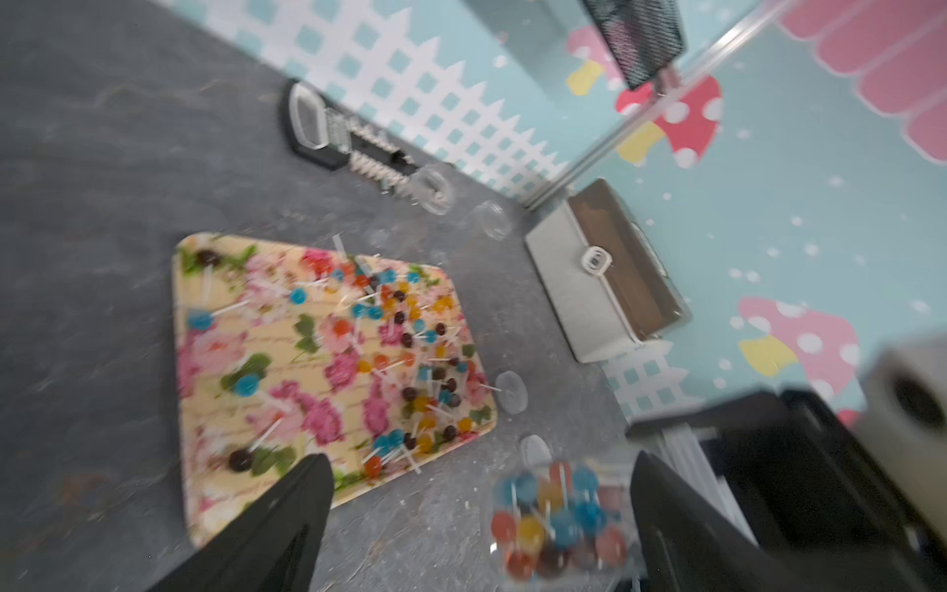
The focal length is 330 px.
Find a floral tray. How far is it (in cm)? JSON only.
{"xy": [287, 350], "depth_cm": 27.2}
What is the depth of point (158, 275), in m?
0.236
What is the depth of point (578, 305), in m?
0.688
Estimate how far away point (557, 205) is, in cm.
95.5
